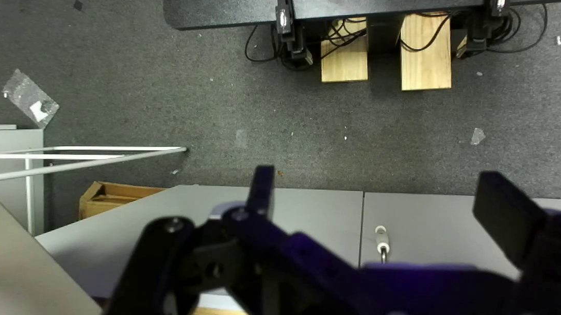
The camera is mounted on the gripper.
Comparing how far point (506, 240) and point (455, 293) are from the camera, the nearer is point (455, 293).
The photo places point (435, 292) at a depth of 8.8 centimeters.
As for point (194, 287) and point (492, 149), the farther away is point (492, 149).
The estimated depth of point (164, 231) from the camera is 10.7 centimeters.
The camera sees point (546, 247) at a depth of 9.3 centimeters.
